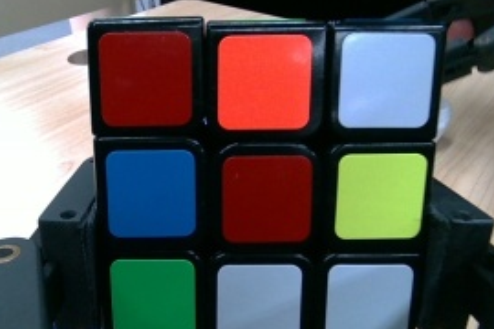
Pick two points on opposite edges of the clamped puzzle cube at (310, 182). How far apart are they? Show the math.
Physical size ≈ 5.9 cm
Edge pixels: (96, 179), (429, 185)
Size in the image = √((429 − 96)² + (185 − 179)²) = 333 px
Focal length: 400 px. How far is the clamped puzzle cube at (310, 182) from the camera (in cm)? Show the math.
Distance from the camera = focal length × physical size ÷ size in the image = 400 × 5.9 ÷ 333 = 7.1 cm
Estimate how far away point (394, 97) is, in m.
0.066
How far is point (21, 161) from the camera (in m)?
0.294
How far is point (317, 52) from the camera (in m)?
0.065
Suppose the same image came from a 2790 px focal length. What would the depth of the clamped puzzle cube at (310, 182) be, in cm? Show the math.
Distance from the camera = focal length × physical size ÷ size in the image = 2790 × 5.9 ÷ 333 = 49.4 cm
